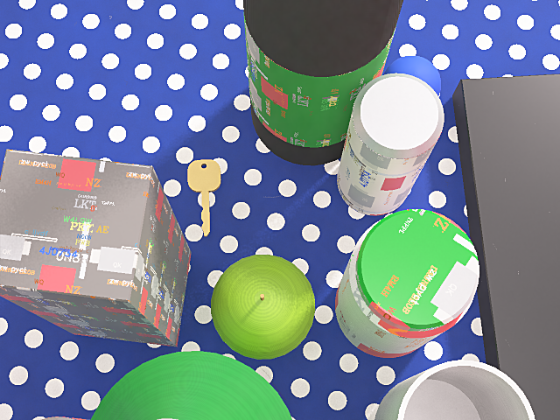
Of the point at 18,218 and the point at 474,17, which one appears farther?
the point at 474,17

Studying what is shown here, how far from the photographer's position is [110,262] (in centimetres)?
39.1

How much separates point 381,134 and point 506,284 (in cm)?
15.5

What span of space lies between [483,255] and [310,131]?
14.5 cm

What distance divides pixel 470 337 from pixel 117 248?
0.29 m

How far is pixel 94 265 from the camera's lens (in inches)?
15.39

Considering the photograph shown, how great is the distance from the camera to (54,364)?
1.876 feet

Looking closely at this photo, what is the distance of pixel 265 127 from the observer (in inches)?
22.66

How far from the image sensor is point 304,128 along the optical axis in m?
0.54

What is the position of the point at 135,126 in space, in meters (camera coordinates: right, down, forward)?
(-0.107, -0.062, 0.618)

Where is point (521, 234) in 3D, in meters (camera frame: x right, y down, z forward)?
(0.164, 0.016, 0.566)

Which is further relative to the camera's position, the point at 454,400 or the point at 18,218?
the point at 454,400

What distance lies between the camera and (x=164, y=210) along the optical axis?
454mm

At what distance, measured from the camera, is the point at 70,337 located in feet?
1.89

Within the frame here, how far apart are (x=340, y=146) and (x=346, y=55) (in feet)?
0.50

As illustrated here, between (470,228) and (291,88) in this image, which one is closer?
(291,88)

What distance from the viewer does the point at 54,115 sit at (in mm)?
620

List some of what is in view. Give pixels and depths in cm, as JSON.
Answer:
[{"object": "jar", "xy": [406, 283], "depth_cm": 44.6}, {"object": "can", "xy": [388, 142], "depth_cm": 47.4}]
